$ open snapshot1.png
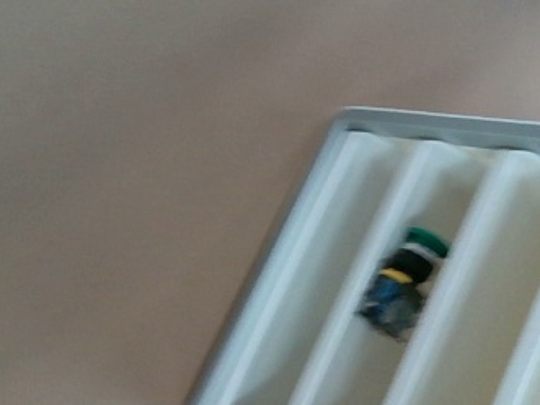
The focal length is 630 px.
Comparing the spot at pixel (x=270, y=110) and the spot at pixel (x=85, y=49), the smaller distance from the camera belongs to the spot at pixel (x=85, y=49).
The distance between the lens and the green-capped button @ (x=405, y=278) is 44 cm.
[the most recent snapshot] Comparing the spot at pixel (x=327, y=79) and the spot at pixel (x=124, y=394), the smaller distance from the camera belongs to the spot at pixel (x=124, y=394).
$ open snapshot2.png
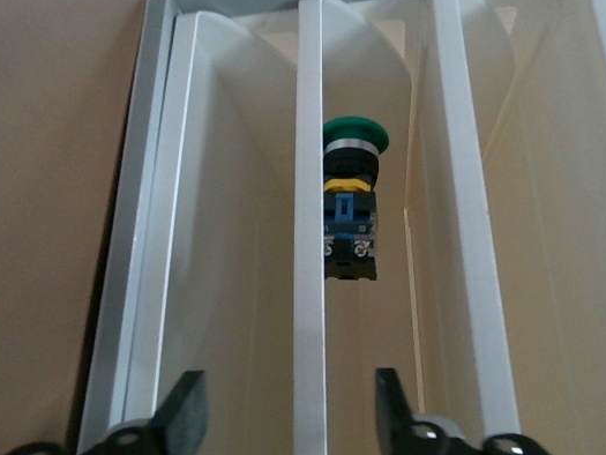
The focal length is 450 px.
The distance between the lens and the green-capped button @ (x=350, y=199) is 21 cm.
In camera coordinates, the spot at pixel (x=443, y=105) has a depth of 20 cm.
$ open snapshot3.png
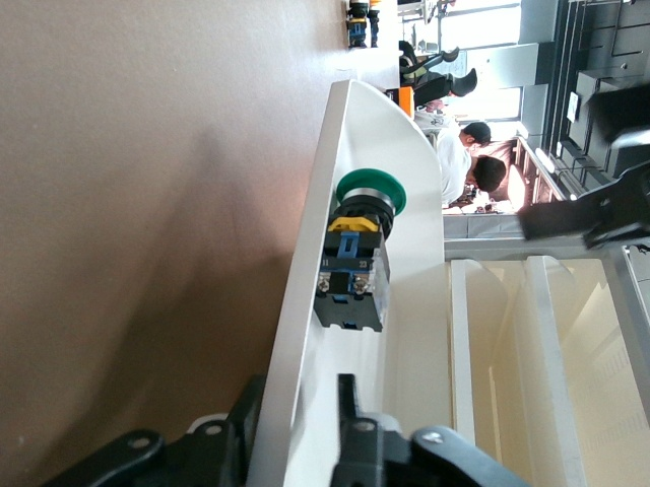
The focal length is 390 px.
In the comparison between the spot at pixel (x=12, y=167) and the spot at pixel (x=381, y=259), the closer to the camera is the spot at pixel (x=12, y=167).
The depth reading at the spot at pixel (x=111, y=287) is 17 cm.
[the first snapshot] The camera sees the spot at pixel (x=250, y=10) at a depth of 44 cm.
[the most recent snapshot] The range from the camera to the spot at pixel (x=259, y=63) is 31 cm.
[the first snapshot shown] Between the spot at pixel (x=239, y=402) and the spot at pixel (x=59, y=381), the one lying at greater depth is the spot at pixel (x=239, y=402).
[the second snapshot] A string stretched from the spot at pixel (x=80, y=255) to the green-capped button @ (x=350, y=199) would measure 12 cm.
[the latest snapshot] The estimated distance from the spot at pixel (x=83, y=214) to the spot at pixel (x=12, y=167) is 3 cm.
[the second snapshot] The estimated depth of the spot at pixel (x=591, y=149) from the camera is 19 cm.
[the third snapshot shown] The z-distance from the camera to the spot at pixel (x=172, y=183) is 21 cm.
